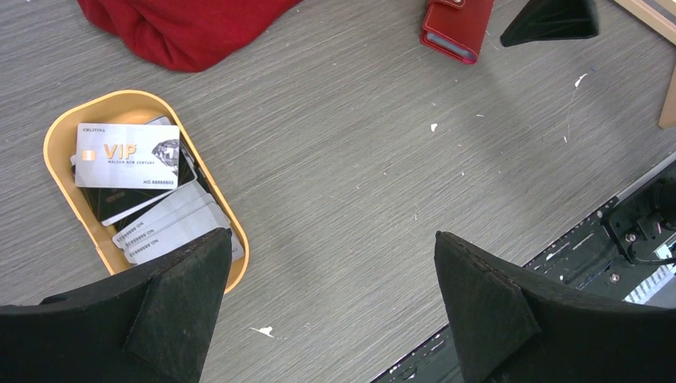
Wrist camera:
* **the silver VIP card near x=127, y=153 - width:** 2 inches
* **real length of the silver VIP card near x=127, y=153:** 3 inches
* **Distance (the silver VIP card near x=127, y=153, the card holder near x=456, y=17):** 15 inches
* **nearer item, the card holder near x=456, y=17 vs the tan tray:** The tan tray
